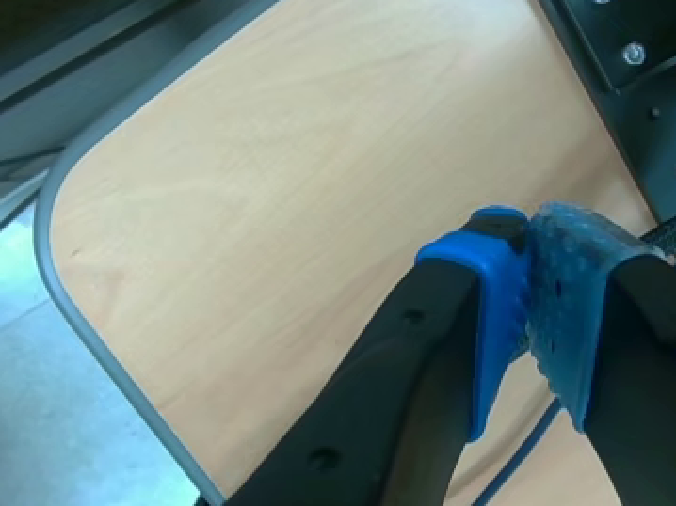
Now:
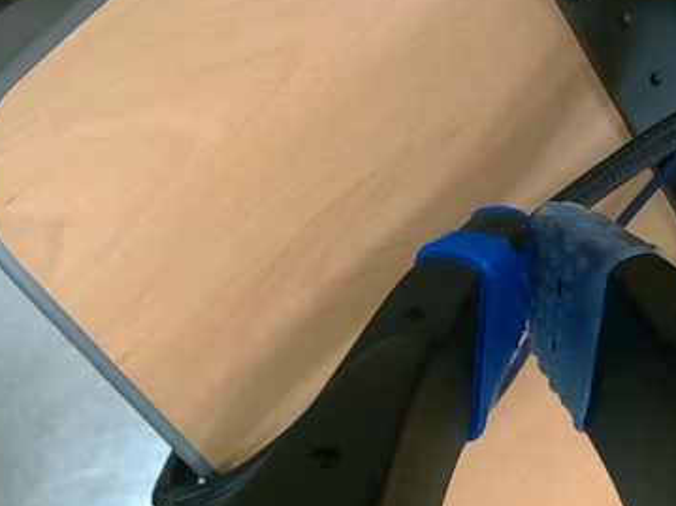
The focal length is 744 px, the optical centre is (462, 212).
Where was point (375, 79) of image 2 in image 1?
[415, 159]
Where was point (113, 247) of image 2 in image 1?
[164, 299]
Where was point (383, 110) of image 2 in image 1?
[420, 187]
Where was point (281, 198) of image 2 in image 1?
[320, 263]
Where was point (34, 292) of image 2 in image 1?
[89, 336]
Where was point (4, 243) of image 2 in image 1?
[67, 290]
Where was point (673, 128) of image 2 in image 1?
out of view
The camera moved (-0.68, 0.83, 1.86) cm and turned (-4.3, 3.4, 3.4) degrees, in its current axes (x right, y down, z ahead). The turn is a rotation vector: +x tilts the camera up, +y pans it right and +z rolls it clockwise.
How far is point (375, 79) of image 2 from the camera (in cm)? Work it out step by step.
Same point in image 1: (415, 159)
Lens distortion: small
Without the rotation = (415, 159) rotated by (4.3, -3.4, -3.4) degrees = (365, 106)
Parallax in y = 106 - 79 = 27 px
Pixels from centre = 106 - 212 = -106 px
Depth = (focal length * move down - pixels from centre * move ahead) / parallax = (744 * 0.83 - (-106) * 1.86) / 27 = (617.52 - (-197.16)) / 27 = 814.68 / 27 = 30.2 cm
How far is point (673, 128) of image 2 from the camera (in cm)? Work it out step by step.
Same point in image 1: out of view, so can't triangulate
Depth ≈ 29.4 cm
